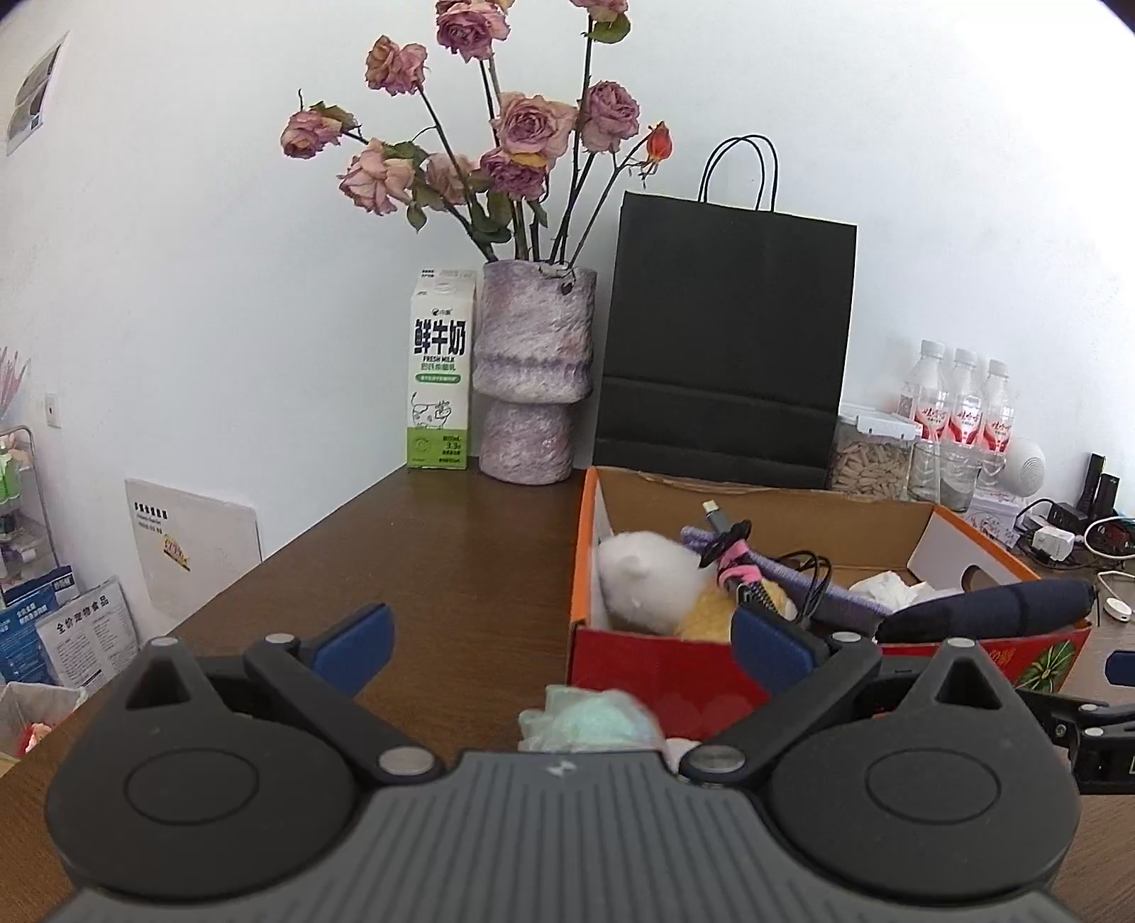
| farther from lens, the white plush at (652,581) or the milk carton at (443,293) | the milk carton |
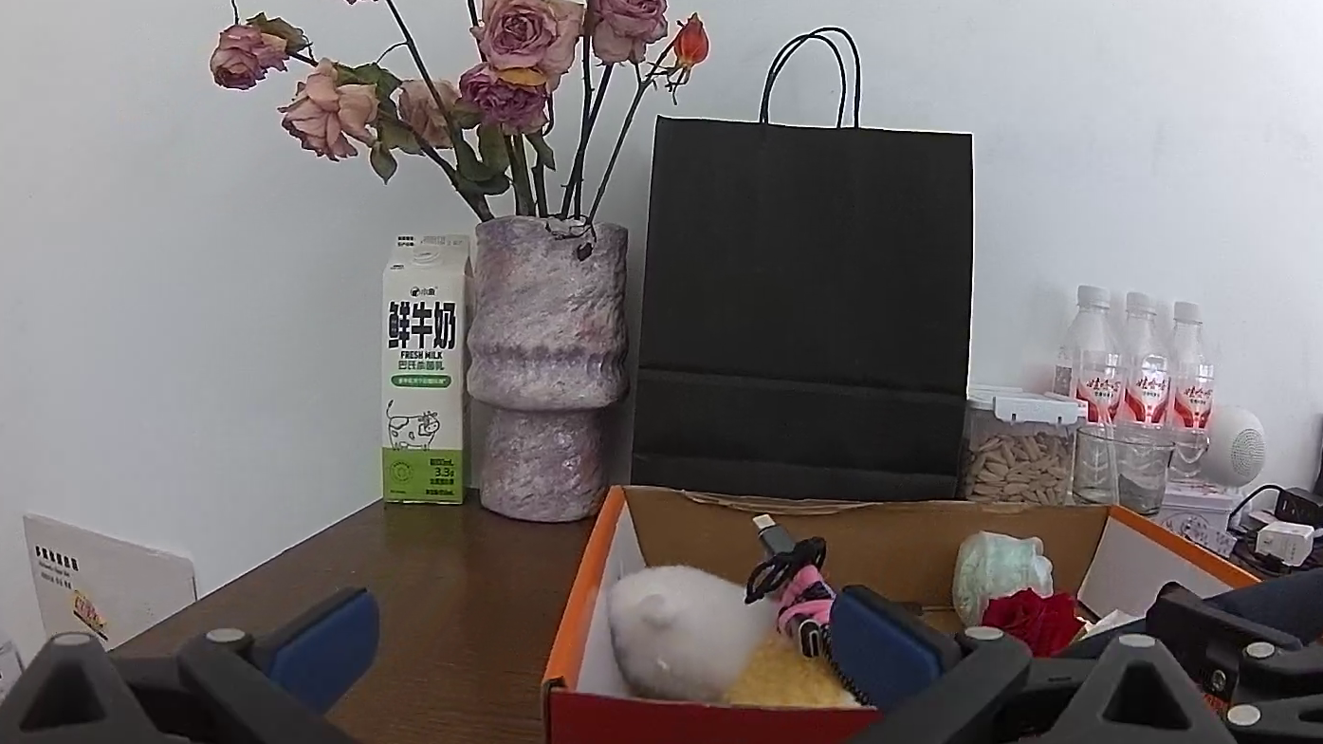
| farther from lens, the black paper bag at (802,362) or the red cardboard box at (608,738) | the black paper bag |
